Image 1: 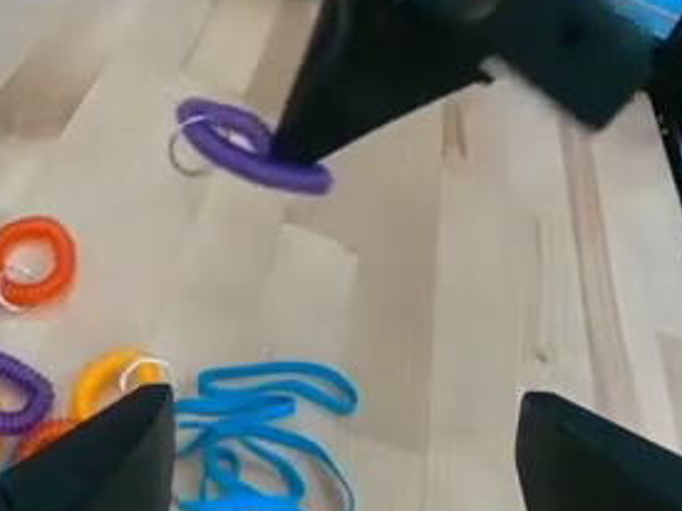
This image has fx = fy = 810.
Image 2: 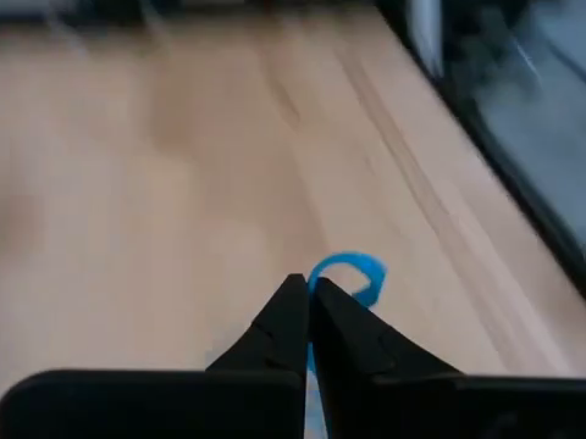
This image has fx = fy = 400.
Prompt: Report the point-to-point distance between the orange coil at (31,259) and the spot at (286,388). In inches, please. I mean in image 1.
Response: Best guess: 5.2 inches.

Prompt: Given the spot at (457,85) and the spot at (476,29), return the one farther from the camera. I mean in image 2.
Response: The spot at (476,29) is more distant.

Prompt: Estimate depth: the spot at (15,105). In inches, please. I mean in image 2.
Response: About 13.6 inches.

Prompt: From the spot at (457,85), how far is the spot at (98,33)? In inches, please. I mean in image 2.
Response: I'd say 15.7 inches.

